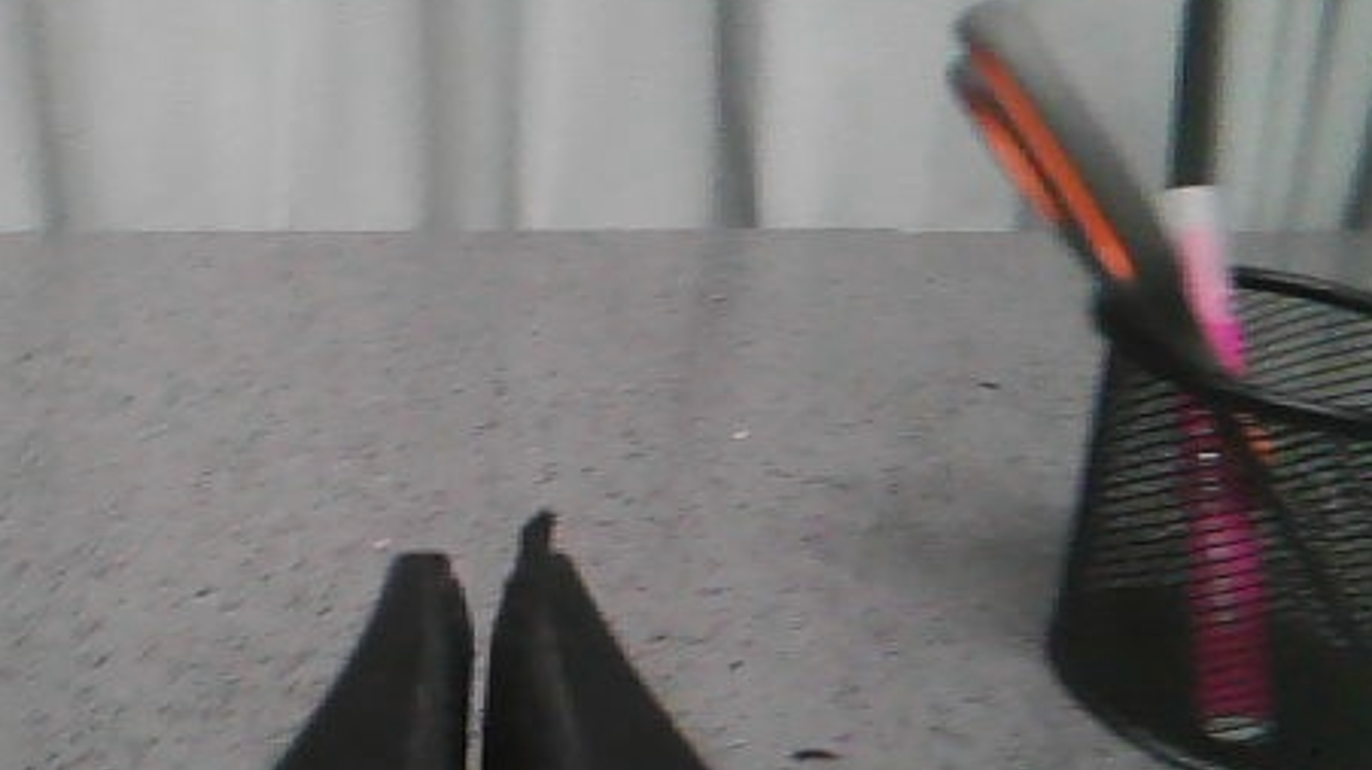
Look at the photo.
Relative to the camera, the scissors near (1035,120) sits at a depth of 31.0 centimetres.
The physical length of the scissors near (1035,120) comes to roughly 9.0 centimetres.
